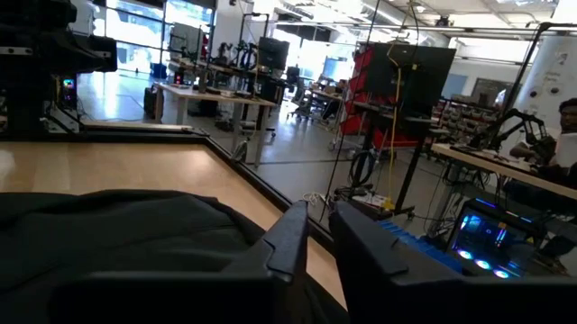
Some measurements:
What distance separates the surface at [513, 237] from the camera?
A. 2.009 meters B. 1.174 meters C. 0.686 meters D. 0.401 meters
A
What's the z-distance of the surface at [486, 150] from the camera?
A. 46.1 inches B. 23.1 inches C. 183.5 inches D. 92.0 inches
D
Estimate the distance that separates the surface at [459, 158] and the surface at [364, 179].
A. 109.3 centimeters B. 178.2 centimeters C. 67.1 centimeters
A
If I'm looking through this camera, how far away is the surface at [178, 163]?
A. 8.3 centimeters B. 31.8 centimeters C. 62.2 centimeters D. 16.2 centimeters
C
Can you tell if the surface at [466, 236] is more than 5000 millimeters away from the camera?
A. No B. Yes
A
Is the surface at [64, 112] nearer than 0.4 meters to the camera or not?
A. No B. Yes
A
